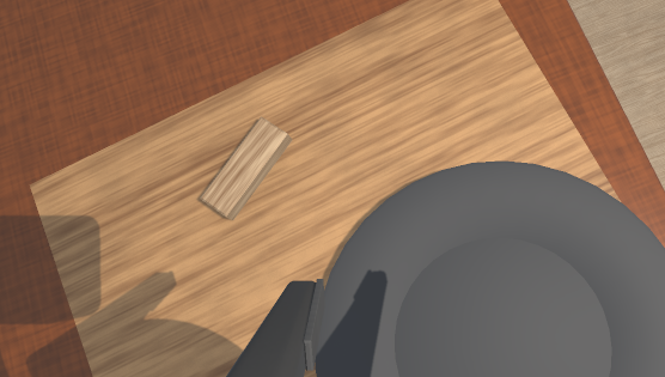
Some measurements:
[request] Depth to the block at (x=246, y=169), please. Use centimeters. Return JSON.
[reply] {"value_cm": 41.2}
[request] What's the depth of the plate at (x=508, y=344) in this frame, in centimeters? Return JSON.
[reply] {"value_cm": 35.2}
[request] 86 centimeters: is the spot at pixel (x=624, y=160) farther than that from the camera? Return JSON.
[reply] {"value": false}
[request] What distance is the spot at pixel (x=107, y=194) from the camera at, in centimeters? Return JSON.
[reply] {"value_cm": 44.9}
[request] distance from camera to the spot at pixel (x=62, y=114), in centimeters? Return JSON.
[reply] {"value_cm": 47.8}
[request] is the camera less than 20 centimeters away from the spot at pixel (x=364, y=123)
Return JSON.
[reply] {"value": false}
